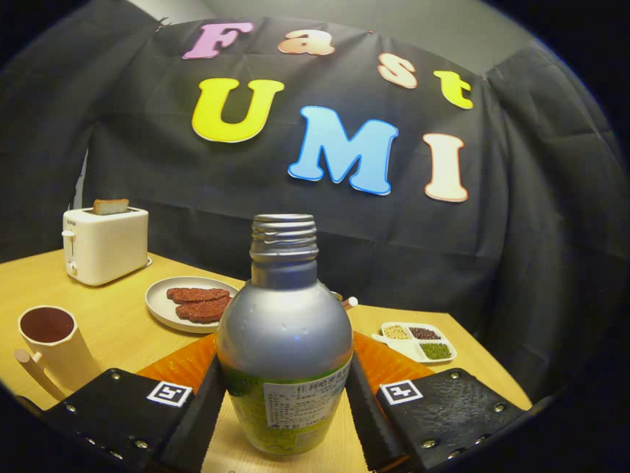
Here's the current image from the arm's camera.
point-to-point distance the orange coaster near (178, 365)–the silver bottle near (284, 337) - 2.3 in.
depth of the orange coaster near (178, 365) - 3.3 in.
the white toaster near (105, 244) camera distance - 13.4 in.
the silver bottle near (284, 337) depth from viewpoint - 3.2 in.
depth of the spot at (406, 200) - 27.6 in.
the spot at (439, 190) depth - 27.7 in.
